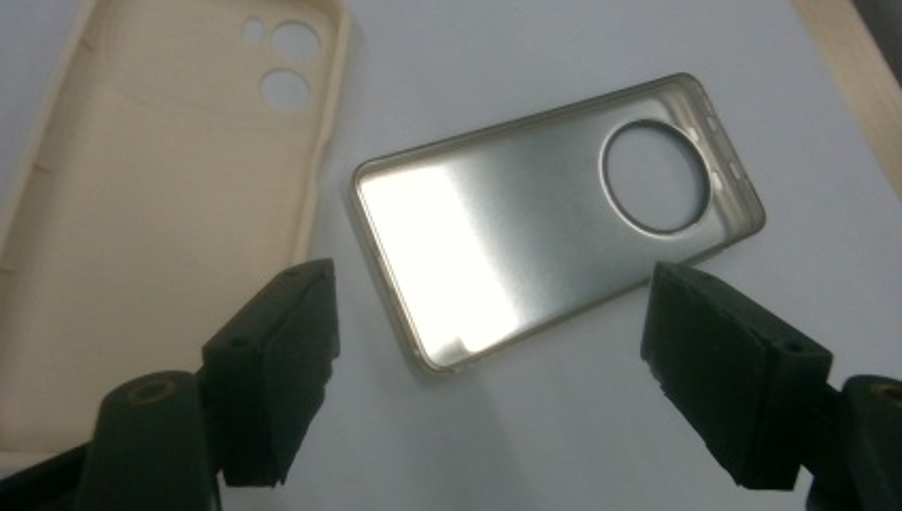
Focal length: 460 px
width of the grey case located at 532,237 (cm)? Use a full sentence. A grasp on the grey case located at 532,237 requires a jaw opening of about 8.1 centimeters.
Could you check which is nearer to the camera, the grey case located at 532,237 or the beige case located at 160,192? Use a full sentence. Between the grey case located at 532,237 and the beige case located at 160,192, the one closer to the camera is the beige case.
